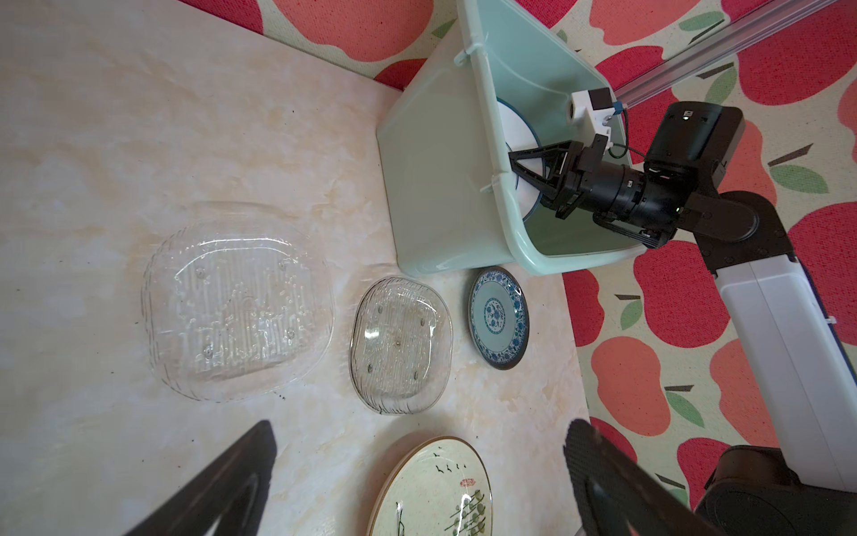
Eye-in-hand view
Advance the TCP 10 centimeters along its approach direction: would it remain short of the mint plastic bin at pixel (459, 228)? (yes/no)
Yes

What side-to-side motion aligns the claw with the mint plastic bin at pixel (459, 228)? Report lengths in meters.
0.039 meters right

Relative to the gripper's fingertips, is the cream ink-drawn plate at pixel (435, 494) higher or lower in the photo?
Lower

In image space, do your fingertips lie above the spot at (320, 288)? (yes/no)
No

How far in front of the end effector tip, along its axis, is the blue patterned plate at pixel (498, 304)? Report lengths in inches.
13.9 inches

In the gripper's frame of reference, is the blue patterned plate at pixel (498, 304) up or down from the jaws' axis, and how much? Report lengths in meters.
0.194 meters down

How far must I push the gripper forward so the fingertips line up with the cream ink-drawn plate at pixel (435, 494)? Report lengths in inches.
5.6 inches

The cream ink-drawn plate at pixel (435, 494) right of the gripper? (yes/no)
Yes

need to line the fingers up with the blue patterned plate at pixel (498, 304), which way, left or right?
Right

